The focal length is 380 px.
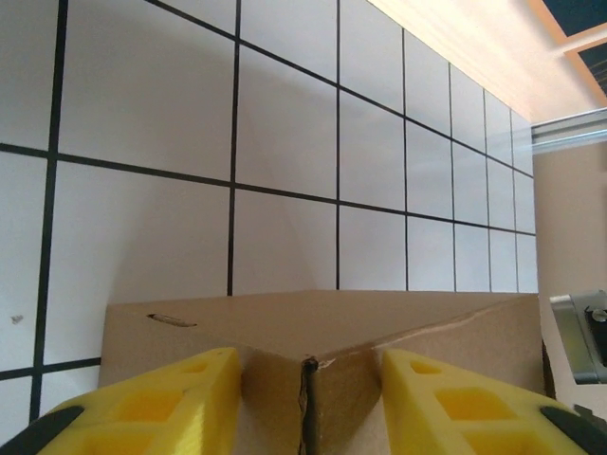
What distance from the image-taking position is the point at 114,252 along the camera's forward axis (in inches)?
7.65

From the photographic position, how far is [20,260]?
168mm

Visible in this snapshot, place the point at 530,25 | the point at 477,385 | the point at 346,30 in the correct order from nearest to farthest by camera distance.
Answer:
1. the point at 477,385
2. the point at 346,30
3. the point at 530,25

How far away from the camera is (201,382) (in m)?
0.072

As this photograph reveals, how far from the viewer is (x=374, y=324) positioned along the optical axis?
118 mm

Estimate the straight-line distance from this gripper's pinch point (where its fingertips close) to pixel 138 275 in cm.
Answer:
14.1

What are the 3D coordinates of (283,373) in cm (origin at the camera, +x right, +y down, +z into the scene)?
(-0.4, 3.2, 8.2)

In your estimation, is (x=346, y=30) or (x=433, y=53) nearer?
(x=346, y=30)

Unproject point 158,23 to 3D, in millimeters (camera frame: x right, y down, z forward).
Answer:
(-83, -120, 217)

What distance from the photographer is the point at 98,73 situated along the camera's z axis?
0.194 m

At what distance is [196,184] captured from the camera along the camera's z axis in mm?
228

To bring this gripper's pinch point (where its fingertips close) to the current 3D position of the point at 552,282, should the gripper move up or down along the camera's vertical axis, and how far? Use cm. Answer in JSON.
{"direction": "down", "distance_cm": 5.8}

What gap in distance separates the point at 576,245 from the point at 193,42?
0.676 meters

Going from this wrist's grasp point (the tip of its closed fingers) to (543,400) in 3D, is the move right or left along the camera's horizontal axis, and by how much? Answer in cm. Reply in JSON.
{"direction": "right", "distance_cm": 4.1}

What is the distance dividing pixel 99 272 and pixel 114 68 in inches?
4.27

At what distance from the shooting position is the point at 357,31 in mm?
340

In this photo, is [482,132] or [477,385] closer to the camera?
[477,385]

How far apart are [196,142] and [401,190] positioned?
0.218 meters

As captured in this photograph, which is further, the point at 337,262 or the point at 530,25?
the point at 530,25

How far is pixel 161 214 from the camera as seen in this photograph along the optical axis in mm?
212

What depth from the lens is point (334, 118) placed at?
12.32 inches

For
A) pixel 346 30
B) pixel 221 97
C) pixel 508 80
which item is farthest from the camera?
pixel 508 80

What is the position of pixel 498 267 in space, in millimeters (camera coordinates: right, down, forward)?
(275, 53, 522)

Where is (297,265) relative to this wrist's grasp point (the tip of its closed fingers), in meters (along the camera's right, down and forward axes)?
(-0.005, -0.008, 0.183)

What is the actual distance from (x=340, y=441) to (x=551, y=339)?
0.698m

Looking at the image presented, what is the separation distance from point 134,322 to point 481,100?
0.529m

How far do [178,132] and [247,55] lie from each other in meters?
0.080
